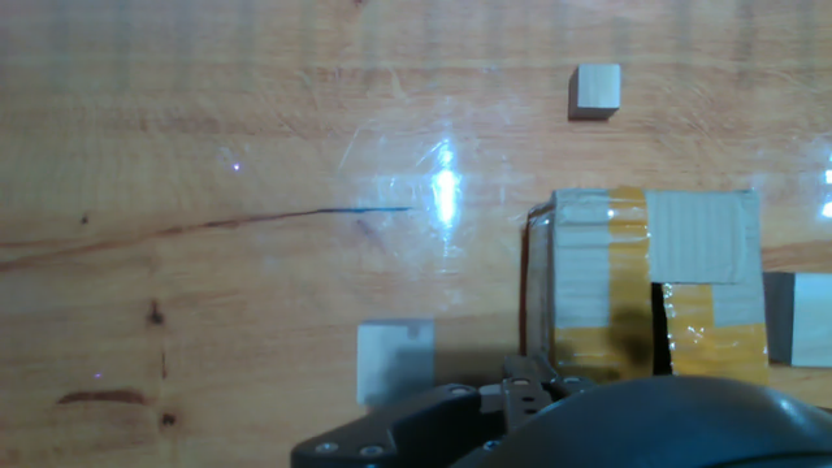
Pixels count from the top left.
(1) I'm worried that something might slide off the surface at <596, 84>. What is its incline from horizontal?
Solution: 1°.
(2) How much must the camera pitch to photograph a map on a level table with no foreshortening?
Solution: 3°.
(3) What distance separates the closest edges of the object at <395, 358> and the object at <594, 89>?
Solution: 17 cm.
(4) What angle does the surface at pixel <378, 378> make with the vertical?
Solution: 88°.
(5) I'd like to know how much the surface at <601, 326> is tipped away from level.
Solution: 4°.
